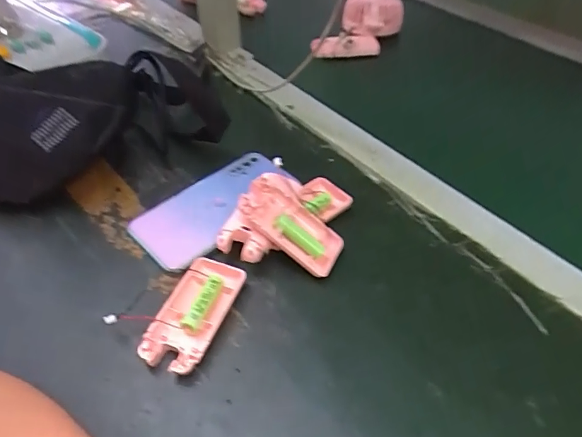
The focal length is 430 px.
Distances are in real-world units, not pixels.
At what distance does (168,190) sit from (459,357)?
307 millimetres

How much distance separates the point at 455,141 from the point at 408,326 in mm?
513

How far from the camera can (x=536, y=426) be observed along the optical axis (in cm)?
29.0

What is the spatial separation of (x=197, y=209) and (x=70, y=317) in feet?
0.464

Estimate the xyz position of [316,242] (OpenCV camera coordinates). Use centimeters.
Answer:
(2.2, 2.1, 37.5)

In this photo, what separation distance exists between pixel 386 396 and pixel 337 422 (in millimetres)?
40

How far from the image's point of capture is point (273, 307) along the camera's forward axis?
0.351 m

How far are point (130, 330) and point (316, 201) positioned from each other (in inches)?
7.75

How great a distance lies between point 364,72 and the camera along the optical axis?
754 mm

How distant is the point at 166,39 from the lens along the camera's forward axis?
2.543ft

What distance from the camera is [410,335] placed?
0.337 metres

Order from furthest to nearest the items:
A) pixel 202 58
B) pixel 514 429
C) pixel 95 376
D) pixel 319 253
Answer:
pixel 202 58 > pixel 319 253 > pixel 95 376 > pixel 514 429

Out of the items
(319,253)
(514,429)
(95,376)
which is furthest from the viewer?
(319,253)

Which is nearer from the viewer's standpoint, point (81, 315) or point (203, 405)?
point (203, 405)

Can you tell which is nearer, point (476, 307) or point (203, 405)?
point (203, 405)

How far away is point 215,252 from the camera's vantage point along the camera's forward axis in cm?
37.6

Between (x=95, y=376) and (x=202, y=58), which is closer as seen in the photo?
(x=95, y=376)

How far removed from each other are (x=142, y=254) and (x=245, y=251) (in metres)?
0.099

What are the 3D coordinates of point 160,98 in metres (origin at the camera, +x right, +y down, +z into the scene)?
(-0.167, -0.154, 0.557)

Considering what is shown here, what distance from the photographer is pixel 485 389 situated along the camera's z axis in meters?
0.307

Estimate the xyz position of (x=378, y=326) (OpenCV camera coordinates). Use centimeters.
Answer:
(6.9, 8.5, 34.2)

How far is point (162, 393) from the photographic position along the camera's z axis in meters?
0.307

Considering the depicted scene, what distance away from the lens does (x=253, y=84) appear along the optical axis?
0.641 meters
